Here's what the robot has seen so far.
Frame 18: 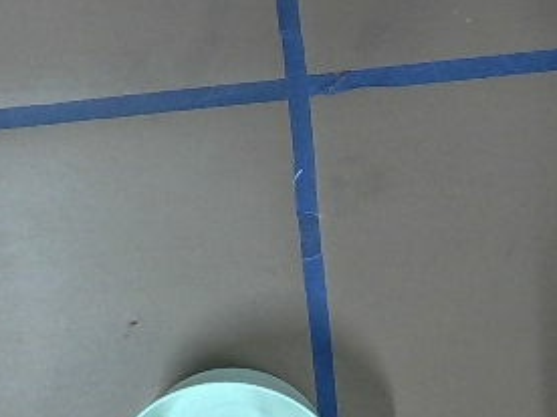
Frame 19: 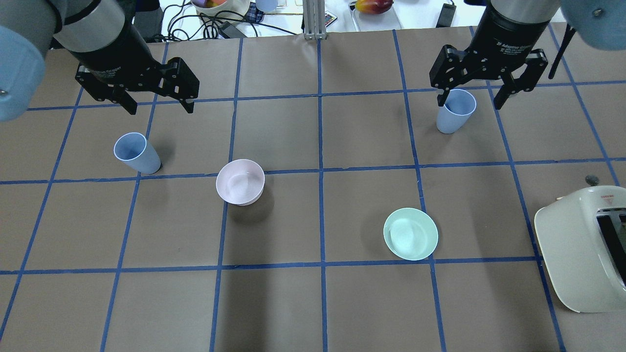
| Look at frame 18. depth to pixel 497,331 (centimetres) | 46.6 |
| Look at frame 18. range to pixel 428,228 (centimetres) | 45.5 |
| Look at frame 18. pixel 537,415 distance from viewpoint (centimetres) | 47.7 |
